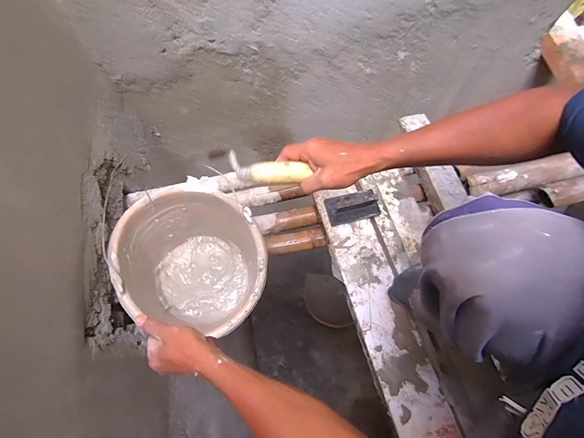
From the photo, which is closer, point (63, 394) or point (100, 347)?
point (63, 394)

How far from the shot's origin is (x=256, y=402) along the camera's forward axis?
38.0cm

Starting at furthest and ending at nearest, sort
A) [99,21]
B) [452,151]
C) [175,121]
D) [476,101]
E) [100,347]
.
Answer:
[476,101] → [175,121] → [99,21] → [100,347] → [452,151]

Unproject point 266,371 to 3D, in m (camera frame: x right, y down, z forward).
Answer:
(-0.160, 0.950, 1.893)

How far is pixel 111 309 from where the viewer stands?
0.577 meters

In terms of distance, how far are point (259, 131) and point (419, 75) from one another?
568 millimetres

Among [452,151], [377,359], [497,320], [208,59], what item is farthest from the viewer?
[208,59]

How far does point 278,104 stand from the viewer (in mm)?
1005

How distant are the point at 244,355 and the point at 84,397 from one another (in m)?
1.573

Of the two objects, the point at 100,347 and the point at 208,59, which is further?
the point at 208,59

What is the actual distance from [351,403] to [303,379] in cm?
32.0

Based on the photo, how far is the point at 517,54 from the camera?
995 mm

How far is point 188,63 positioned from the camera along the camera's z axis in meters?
0.793

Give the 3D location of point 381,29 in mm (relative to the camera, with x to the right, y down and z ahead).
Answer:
(243, -513, 821)

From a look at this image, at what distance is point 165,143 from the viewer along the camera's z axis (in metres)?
1.037

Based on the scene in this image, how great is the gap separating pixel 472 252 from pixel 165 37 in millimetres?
791

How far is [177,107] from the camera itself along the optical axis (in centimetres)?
92.6

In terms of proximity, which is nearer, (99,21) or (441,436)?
(441,436)

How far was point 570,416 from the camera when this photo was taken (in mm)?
225

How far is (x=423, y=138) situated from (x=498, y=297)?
8.70 inches

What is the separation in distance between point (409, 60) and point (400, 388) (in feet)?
2.971

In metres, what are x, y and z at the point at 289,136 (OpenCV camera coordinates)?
(-0.011, -0.313, 1.152)

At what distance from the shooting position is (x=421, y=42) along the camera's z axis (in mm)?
886
